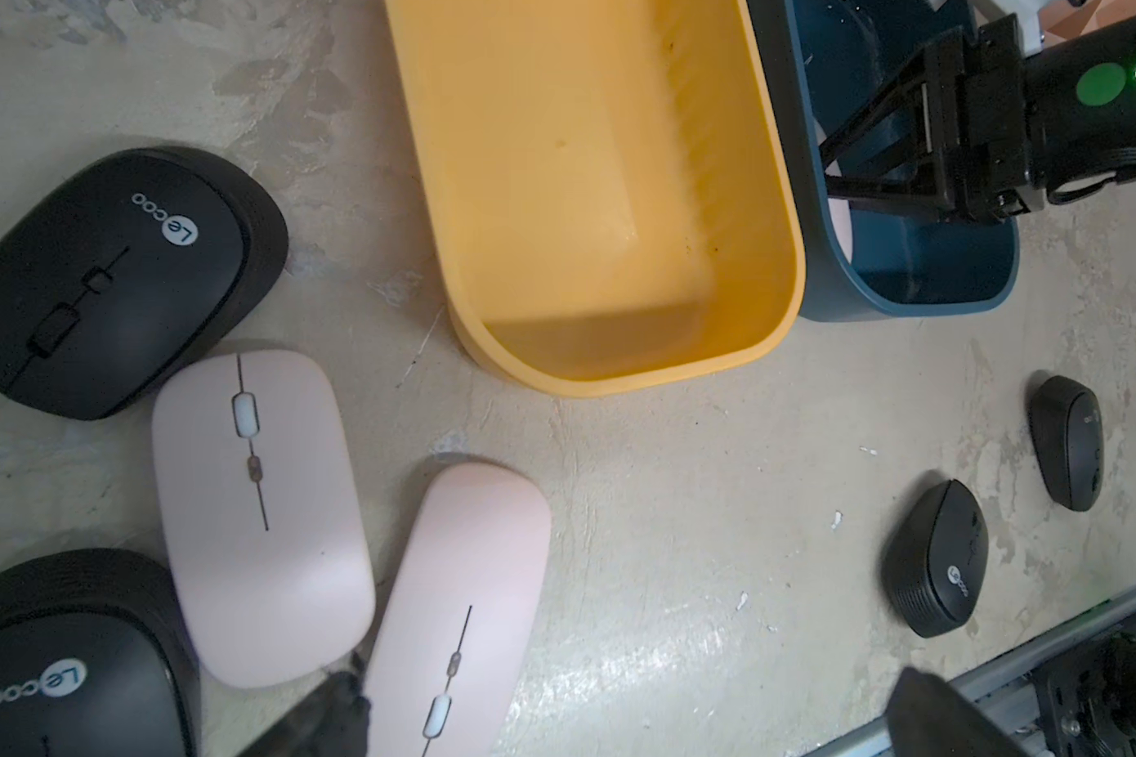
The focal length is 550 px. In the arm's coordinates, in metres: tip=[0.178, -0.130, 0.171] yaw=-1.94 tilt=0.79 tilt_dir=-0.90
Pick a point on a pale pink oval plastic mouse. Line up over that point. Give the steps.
Pale pink oval plastic mouse: pixel (445, 663)
Spot straight below the gripper: (483, 591)
Error right in the image ≈ -0.012 m
Error up in the image ≈ -0.024 m
Image right, in the arm's axes = (cos(yaw), sin(yaw)) = (cos(-1.94), sin(-1.94)) = (-0.361, -0.933)
Image up, in the arm's axes = (-sin(yaw), cos(yaw)) = (0.933, -0.361)
Move = error right · image right + error up · image up = -0.012 · (-0.361, -0.933) + (-0.024) · (0.933, -0.361) = (-0.018, 0.020) m
Target = tip + move = (0.178, -0.130) + (-0.018, 0.020) = (0.160, -0.110) m
Length of the move = √((-0.018)² + 0.020²) = 0.027 m
Lined up before the move (within 0.02 m)? 0.027 ≥ 0.02, so no
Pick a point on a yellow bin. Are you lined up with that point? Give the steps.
Yellow bin: pixel (597, 145)
Spot straight below the gripper: (483, 591)
Error right in the image ≈ 0.049 m
Error up in the image ≈ 0.201 m
Image right, in the arm's axes = (cos(yaw), sin(yaw)) = (cos(-1.94), sin(-1.94)) = (-0.361, -0.933)
Image up, in the arm's axes = (-sin(yaw), cos(yaw)) = (0.933, -0.361)
Move = error right · image right + error up · image up = 0.049 · (-0.361, -0.933) + 0.201 · (0.933, -0.361) = (0.170, -0.118) m
Target = tip + move = (0.178, -0.130) + (0.170, -0.118) = (0.348, -0.248) m
Length of the move = √(0.170² + (-0.118)²) = 0.207 m
Lined up (within 0.02 m)? 0.207 ≥ 0.02, so no
